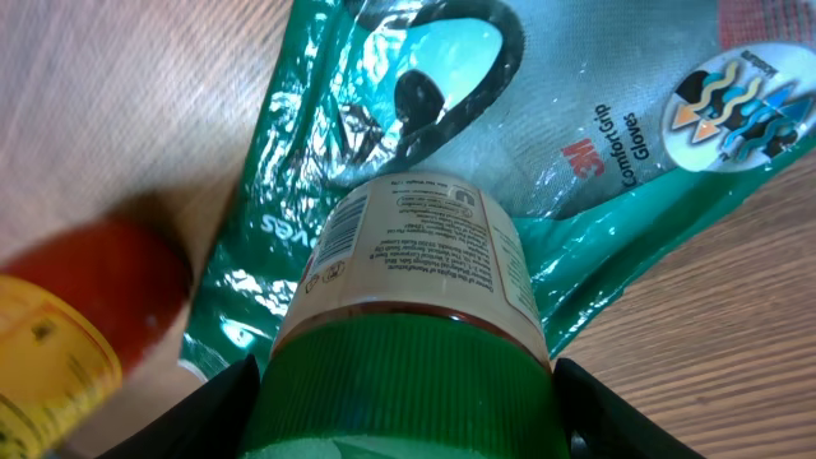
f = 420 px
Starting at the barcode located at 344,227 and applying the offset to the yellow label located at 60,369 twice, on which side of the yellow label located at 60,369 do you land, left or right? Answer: Left
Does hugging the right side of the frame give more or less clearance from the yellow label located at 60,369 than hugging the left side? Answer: More
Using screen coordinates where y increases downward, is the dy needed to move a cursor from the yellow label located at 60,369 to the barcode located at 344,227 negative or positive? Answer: Negative
